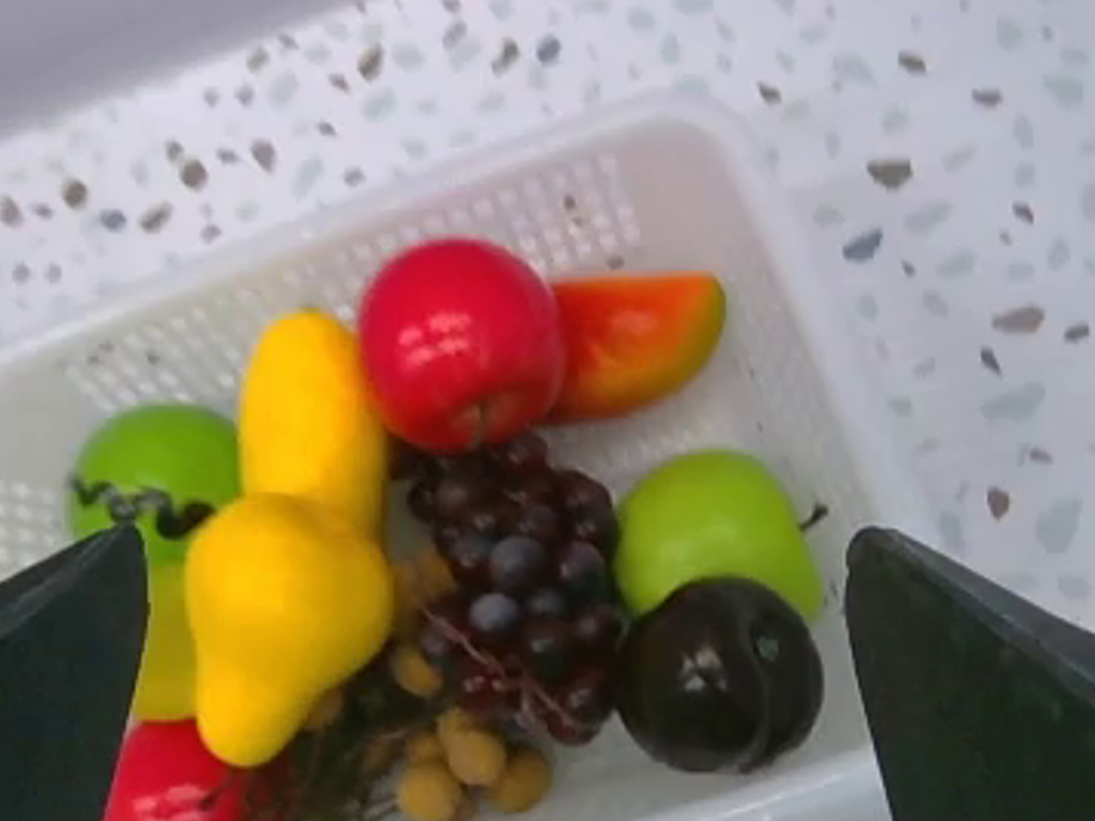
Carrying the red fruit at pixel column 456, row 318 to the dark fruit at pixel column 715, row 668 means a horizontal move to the right in the frame.
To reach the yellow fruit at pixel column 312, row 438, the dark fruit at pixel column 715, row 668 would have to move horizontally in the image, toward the left.
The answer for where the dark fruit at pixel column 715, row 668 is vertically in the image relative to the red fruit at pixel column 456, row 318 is down.
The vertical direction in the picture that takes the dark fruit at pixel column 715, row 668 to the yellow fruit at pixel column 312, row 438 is up.
